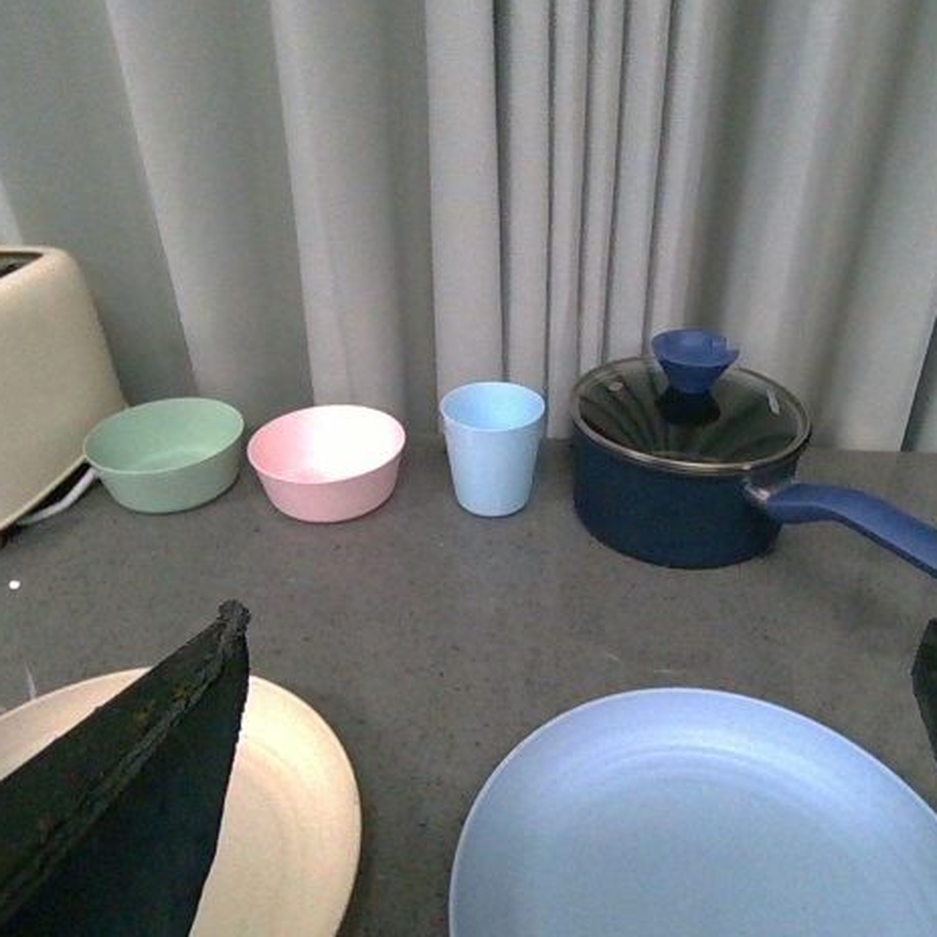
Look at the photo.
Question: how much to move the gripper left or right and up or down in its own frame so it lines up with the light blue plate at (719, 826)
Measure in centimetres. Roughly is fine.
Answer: The gripper should go 9 centimetres to the right and 27 centimetres down.

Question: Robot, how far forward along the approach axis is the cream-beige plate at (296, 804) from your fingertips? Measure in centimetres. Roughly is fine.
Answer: The cream-beige plate at (296, 804) is 17 centimetres ahead.

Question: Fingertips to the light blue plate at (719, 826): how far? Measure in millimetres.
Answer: Looks like 328 millimetres.

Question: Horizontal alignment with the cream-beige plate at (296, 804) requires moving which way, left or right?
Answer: left

